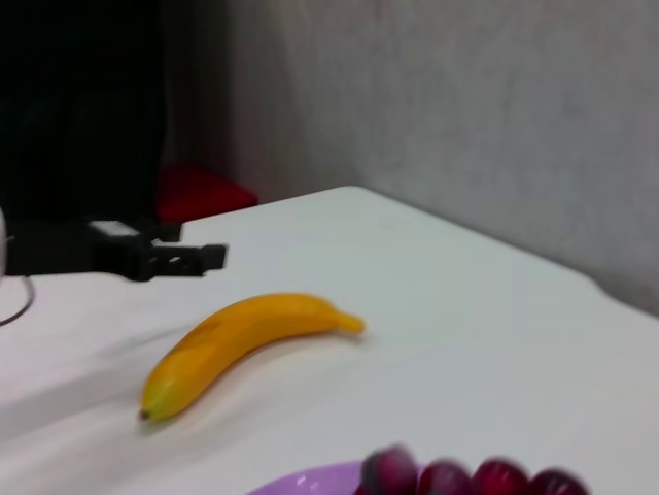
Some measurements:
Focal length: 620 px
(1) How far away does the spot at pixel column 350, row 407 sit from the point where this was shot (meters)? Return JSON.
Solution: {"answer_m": 0.447}
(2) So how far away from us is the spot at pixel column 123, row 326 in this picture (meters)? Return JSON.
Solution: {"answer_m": 0.561}
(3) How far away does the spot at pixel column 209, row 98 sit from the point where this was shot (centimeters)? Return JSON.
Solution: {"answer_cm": 141.0}
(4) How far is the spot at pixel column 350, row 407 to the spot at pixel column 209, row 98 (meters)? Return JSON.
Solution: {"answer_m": 1.104}
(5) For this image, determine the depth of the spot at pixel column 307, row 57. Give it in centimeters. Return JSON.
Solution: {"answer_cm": 101.0}
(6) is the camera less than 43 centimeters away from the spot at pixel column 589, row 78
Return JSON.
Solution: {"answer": false}
